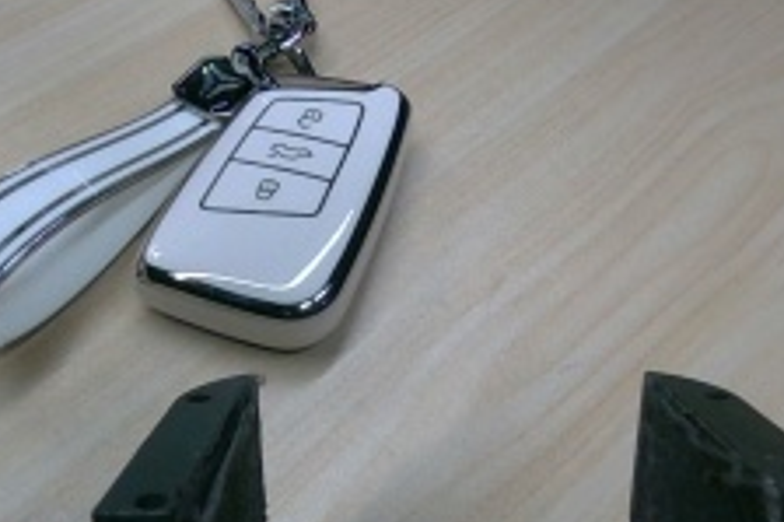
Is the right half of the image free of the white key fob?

Yes

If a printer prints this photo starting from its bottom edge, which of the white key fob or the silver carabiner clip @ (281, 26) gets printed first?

The white key fob

